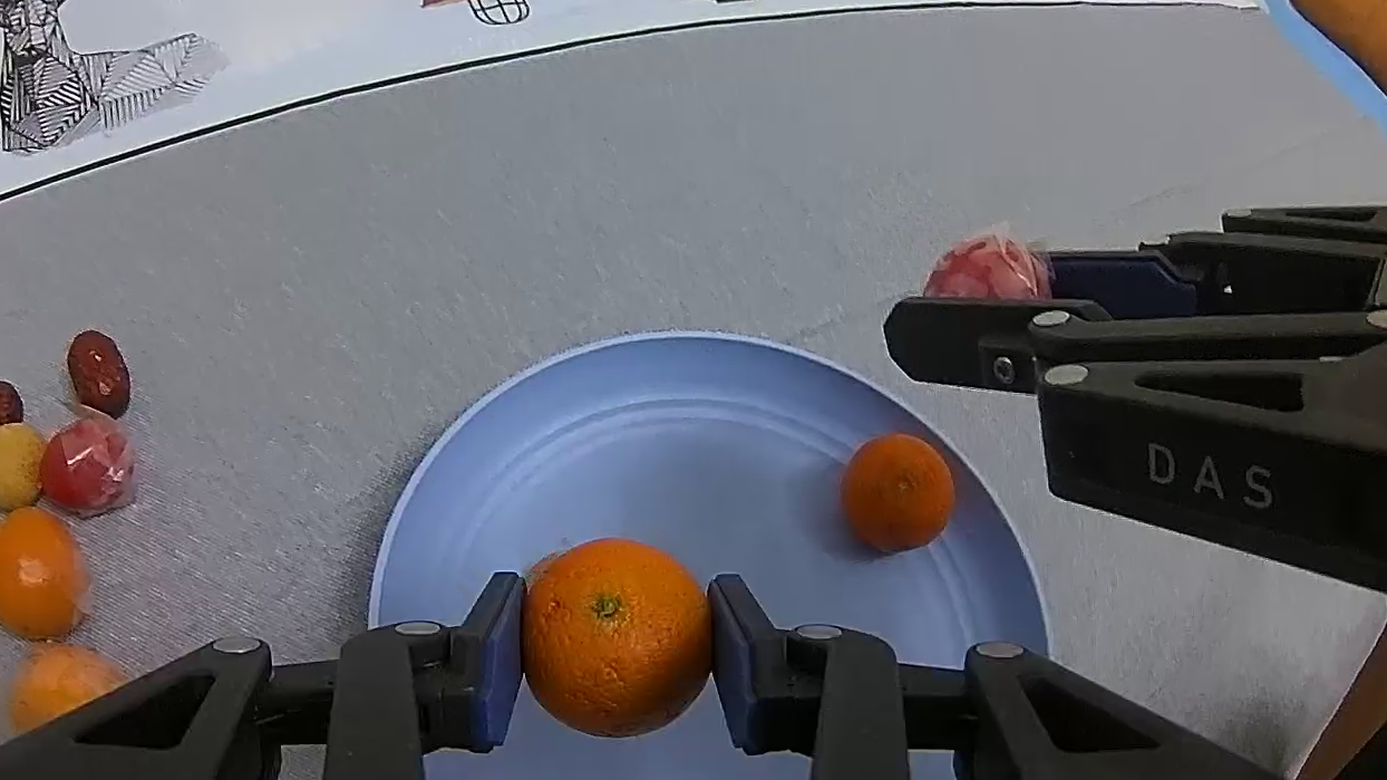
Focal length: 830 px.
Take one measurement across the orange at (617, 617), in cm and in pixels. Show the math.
Real size ≈ 3.5 cm
Endpoints: (617, 538), (617, 737)
Size in the image = 737 − 538 = 199 px
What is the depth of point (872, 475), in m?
0.250
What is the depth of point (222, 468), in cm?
24.6
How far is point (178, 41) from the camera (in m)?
0.358
